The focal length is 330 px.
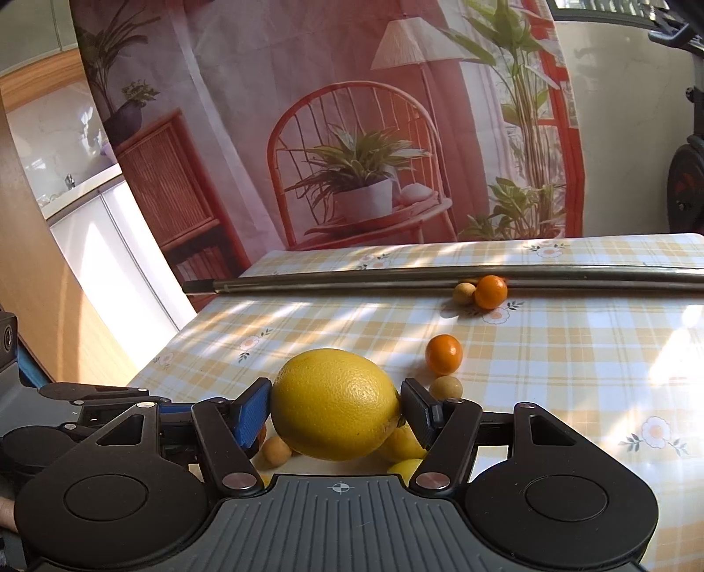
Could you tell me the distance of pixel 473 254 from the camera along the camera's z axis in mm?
443

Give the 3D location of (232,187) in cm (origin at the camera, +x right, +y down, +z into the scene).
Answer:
(-23.4, -26.9, 67.6)

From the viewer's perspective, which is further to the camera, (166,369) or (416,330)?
(166,369)

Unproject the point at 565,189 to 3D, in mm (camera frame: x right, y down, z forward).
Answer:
(659, -343, 739)

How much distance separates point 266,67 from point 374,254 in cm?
46.5

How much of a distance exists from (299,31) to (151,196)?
49.9cm

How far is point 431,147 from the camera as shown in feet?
2.23

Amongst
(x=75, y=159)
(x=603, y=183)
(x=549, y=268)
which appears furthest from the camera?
(x=75, y=159)

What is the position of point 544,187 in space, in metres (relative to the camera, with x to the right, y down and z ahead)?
(0.578, -0.336, 0.739)

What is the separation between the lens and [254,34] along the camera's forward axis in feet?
1.63

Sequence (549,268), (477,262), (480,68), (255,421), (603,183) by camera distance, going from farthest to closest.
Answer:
(603,183) > (480,68) > (477,262) > (549,268) > (255,421)

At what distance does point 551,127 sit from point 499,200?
27.5 cm

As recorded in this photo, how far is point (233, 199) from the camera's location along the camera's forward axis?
69.1 cm

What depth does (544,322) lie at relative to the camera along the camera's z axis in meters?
0.29

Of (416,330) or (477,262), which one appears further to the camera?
(477,262)

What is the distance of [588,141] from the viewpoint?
0.67 metres

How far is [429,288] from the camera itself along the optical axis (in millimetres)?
398

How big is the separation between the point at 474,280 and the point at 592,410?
206 millimetres

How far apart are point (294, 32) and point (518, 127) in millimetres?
584

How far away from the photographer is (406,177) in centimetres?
71.0

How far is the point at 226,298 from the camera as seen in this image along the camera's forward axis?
58.8 cm

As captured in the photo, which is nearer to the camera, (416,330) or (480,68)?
(416,330)

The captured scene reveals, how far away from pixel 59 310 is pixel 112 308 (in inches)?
9.47
